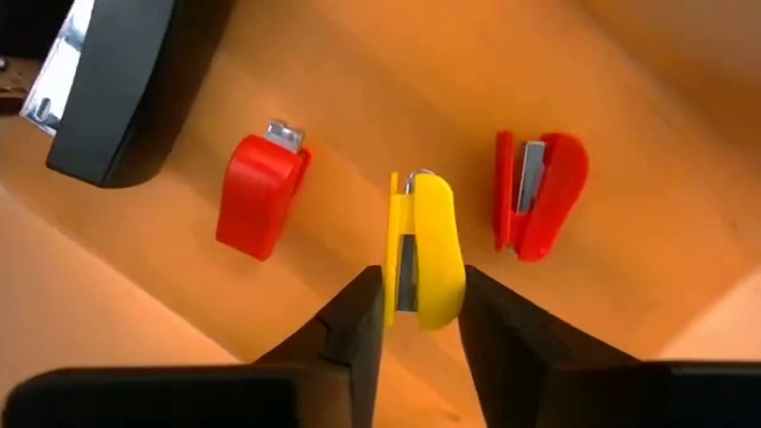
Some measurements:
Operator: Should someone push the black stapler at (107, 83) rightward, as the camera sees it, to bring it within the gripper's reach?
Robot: yes
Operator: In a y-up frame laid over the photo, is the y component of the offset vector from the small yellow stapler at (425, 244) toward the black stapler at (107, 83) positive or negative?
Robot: positive
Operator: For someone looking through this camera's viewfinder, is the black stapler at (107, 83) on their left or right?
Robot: left
